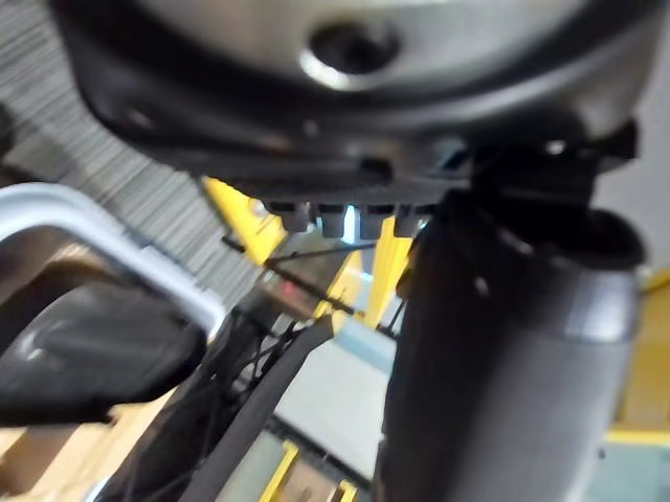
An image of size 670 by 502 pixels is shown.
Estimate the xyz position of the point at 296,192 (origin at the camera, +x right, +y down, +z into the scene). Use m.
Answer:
(-0.012, -0.017, 0.070)

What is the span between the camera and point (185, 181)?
111.8cm

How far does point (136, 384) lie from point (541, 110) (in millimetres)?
495

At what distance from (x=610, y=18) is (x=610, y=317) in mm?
37

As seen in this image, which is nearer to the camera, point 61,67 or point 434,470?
point 434,470

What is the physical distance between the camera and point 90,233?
305mm

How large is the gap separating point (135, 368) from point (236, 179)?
1.411 ft

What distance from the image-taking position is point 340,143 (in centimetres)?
5.0

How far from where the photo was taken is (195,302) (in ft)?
1.705

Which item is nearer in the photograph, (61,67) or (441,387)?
(441,387)

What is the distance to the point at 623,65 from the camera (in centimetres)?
4.1

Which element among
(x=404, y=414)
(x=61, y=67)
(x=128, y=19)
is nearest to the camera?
(x=128, y=19)

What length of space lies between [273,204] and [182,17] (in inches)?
2.07

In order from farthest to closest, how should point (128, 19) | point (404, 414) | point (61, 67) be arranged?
point (61, 67)
point (404, 414)
point (128, 19)

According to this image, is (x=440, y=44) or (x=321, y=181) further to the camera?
(x=321, y=181)

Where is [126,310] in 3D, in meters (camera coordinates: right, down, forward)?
(-0.243, 0.044, 0.340)

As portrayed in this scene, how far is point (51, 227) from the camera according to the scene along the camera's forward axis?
0.268 m

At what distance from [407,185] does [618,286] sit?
0.037m

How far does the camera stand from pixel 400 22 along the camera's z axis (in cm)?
3.8

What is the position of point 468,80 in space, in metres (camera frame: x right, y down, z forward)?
(0.016, -0.026, 0.042)

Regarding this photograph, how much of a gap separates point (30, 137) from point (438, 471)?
96.7 cm

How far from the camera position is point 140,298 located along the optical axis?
0.358 m

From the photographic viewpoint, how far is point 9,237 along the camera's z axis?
24.2 cm
